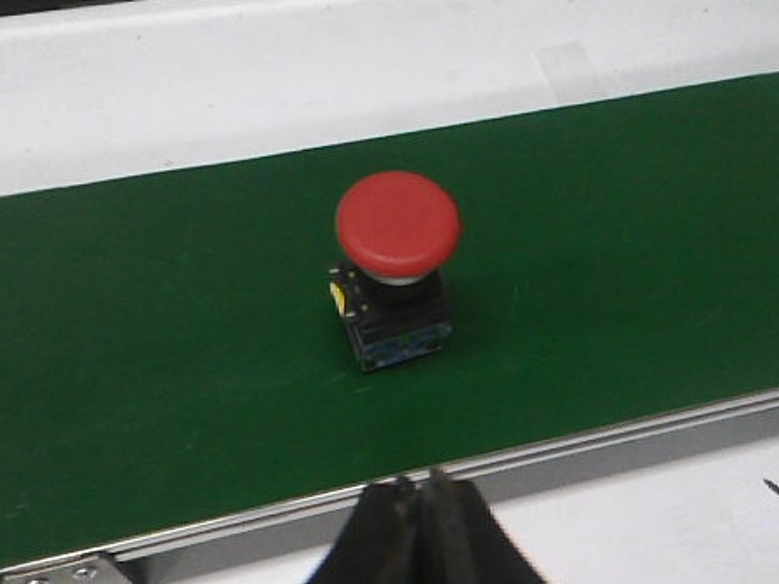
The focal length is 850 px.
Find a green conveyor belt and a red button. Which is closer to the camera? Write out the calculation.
Green conveyor belt: at (99, 362), depth ≈ 31.1 cm
Red button: at (399, 225), depth ≈ 25.1 cm
Compare the depths: 25.1 < 31.1
Answer: red button
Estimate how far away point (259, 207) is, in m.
0.35
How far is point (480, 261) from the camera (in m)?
0.34
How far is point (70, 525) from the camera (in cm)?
28.4
